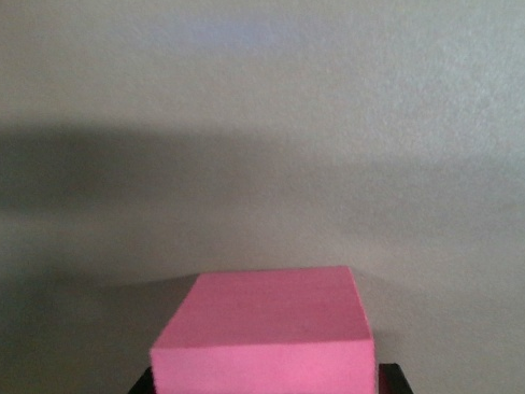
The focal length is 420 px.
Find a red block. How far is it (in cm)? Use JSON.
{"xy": [263, 359], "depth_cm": 11.1}
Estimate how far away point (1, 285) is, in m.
0.17
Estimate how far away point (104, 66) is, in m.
0.15
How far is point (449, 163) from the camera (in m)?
0.16
